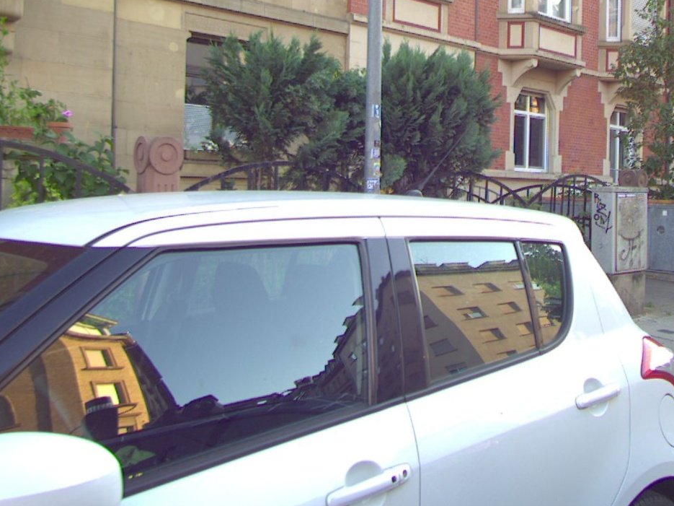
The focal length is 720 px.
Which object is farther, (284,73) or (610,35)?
(610,35)

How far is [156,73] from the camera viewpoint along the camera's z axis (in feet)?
36.7

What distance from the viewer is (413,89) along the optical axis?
6.35 metres

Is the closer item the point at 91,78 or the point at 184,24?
the point at 91,78

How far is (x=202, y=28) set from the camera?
38.1 feet

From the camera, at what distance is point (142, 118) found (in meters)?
11.1

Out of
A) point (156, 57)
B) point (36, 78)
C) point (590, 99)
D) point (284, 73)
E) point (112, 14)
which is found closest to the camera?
point (284, 73)

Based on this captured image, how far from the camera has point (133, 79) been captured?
432 inches

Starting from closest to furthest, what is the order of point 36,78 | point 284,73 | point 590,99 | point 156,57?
1. point 284,73
2. point 36,78
3. point 156,57
4. point 590,99

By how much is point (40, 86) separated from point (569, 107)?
13085 mm

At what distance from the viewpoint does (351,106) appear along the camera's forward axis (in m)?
6.25

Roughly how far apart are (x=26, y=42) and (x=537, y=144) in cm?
1278

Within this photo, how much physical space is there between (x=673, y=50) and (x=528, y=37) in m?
4.02

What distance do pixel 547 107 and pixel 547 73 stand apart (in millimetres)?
900

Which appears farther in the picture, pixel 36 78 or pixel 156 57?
pixel 156 57

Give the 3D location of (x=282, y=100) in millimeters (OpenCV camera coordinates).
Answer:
(-448, -1213, 5843)

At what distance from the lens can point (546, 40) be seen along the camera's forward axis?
53.5 feet

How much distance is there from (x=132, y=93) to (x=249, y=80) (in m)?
5.92

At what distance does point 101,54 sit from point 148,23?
106 centimetres

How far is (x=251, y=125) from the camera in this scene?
19.2ft

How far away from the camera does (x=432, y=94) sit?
6370 millimetres

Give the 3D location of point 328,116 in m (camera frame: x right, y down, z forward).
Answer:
(-0.07, -1.09, 5.89)

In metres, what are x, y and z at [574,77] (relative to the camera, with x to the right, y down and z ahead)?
(6.19, -4.39, 18.08)
